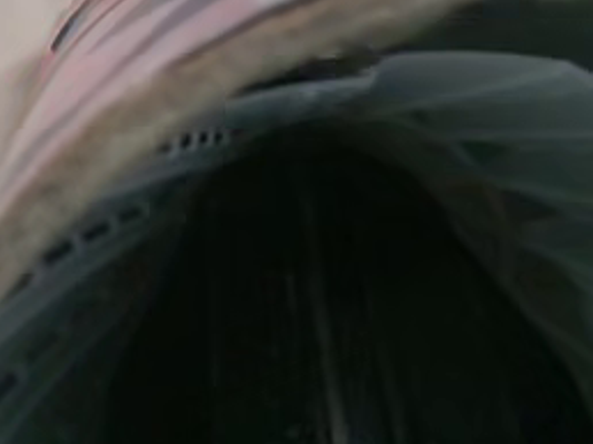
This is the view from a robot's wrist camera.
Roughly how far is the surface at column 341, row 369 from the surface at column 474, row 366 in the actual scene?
0.9 cm
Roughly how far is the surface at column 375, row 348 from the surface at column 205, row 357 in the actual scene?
1.1 cm
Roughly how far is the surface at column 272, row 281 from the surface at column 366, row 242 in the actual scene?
0.8 cm
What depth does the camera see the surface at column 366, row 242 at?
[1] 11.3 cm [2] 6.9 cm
[2]
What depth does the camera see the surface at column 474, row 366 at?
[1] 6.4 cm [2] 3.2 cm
[1]
